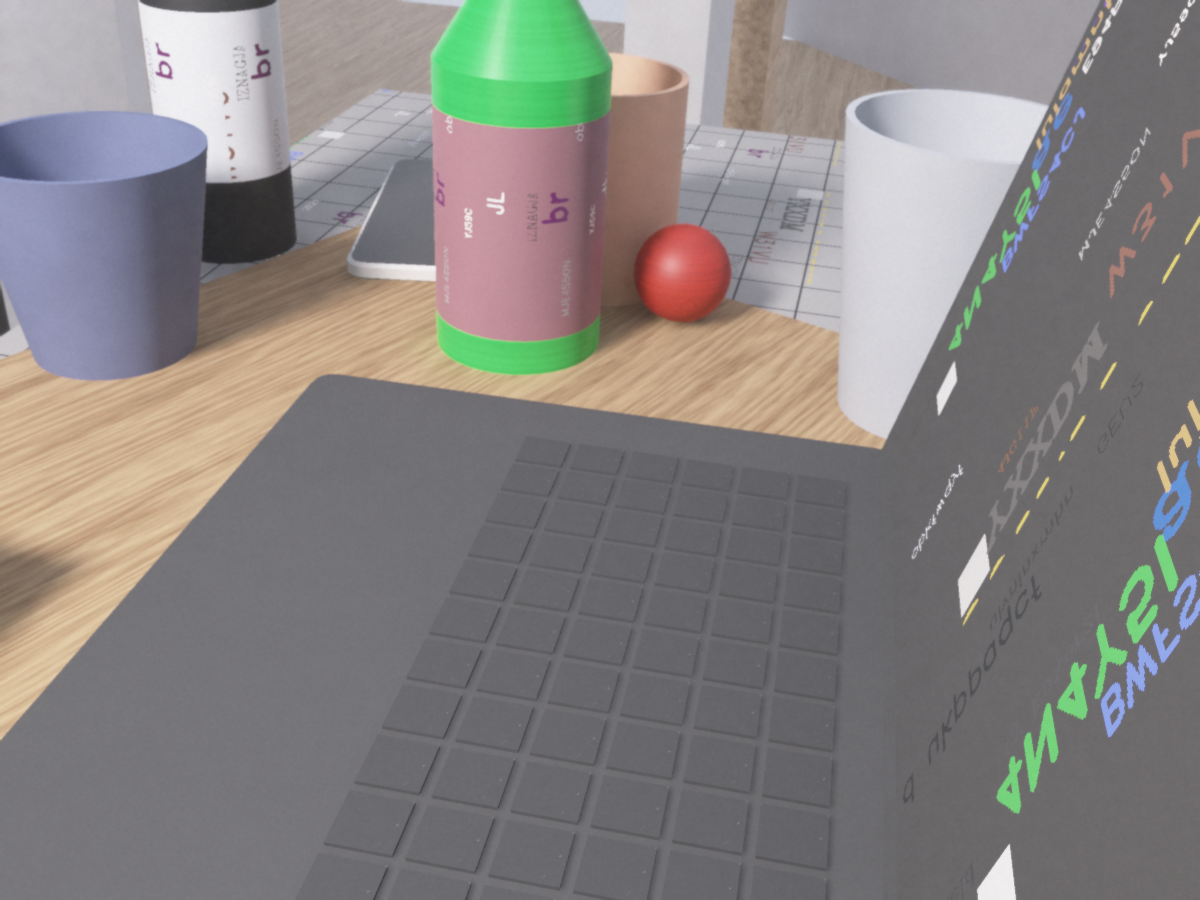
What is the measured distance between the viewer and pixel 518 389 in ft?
1.617

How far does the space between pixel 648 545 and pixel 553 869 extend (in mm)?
128

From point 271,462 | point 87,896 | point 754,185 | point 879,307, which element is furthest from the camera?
point 754,185

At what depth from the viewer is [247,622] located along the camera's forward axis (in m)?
0.343

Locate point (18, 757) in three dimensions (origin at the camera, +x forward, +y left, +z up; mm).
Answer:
(296, 139, -73)

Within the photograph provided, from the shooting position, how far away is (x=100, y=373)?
48.0 centimetres

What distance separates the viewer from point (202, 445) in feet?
1.460

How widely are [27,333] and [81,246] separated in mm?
57

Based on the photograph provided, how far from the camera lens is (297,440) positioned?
16.85 inches

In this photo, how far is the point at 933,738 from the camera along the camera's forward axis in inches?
10.85

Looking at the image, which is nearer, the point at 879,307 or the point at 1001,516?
the point at 1001,516

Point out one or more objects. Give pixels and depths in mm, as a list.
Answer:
- cup (103, 239): 446 mm

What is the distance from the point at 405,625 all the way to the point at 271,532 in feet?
0.206

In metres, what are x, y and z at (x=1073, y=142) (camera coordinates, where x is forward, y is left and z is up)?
(0.333, -0.127, 0.082)

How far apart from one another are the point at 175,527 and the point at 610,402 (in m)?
0.171

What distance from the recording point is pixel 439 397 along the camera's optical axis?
0.459 m

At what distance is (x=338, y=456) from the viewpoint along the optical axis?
0.420 m

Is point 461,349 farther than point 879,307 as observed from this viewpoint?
Yes
